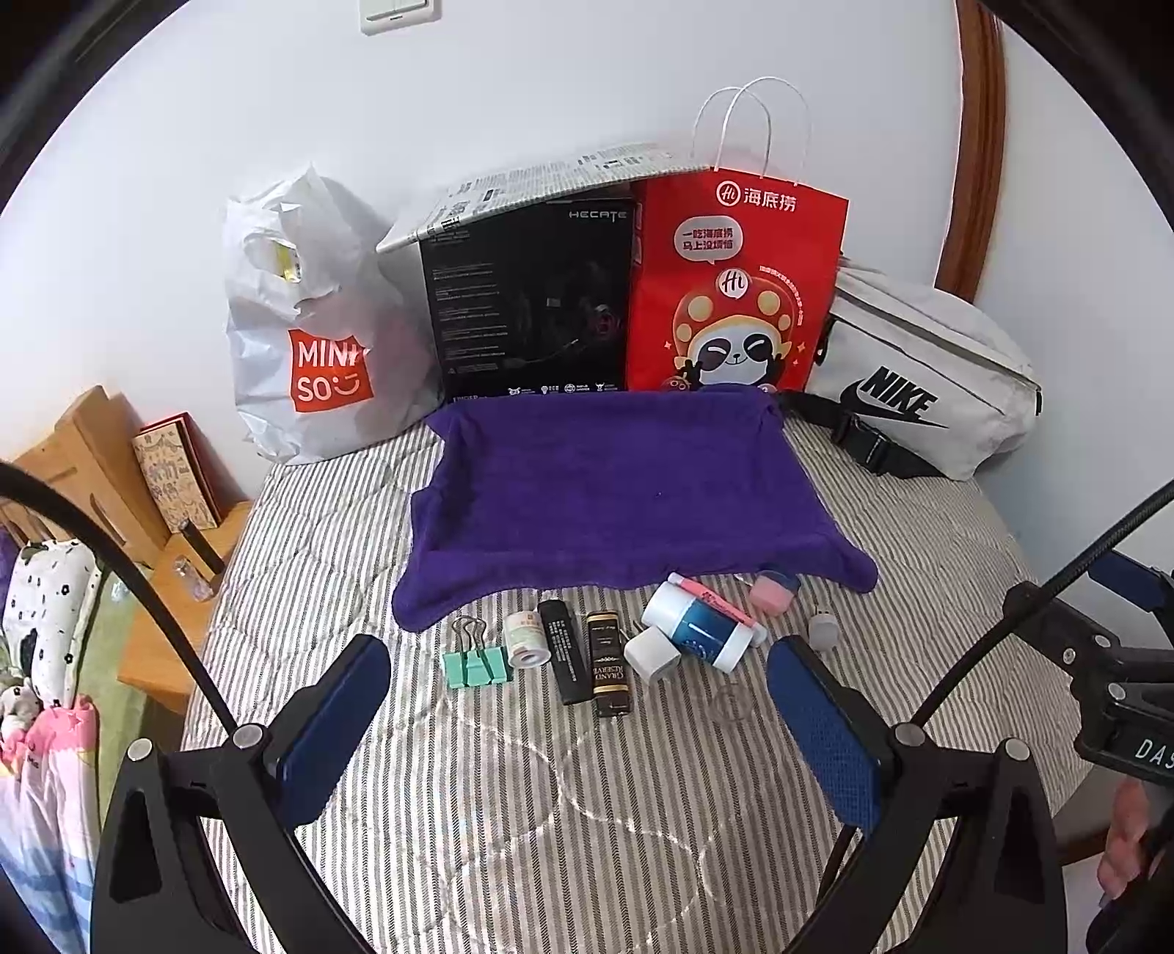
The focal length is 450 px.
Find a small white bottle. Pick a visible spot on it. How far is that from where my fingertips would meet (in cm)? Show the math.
Where the fingertips would meet: at (578, 627), depth ~ 13.1 cm
Small white bottle: at (527, 638), depth ~ 28.9 cm
Ahead = object depth - fingertip depth = 28.9 - 13.1 = 15.8 cm
Right of the fingertips ~ -3.4 cm
Down from the fingertips ~ 5.1 cm
Total distance = sqrt(ahead**2 + right**2 + down**2) = sqrt(15.8**2 + (-3.4)**2 + 5.1**2) = 16.9 cm
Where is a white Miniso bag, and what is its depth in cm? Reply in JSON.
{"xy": [316, 353], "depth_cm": 35.5}
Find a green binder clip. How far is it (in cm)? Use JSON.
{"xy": [476, 667], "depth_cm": 28.9}
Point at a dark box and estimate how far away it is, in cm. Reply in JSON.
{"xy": [607, 664], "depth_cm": 29.4}
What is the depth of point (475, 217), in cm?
29.3
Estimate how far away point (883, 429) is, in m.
0.458
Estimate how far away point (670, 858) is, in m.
0.207
